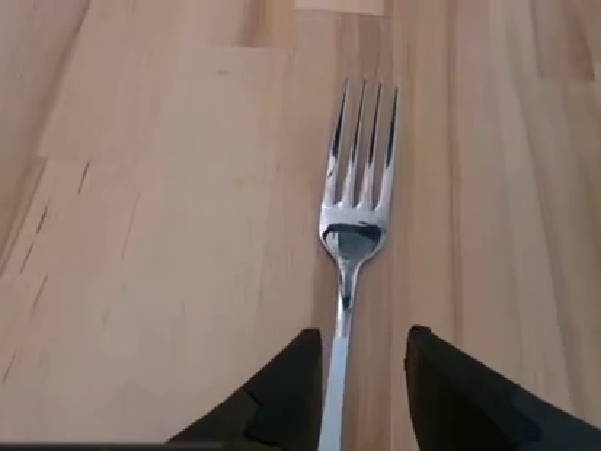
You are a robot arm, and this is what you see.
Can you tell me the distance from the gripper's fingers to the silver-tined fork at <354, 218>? 3.0 inches, roughly.
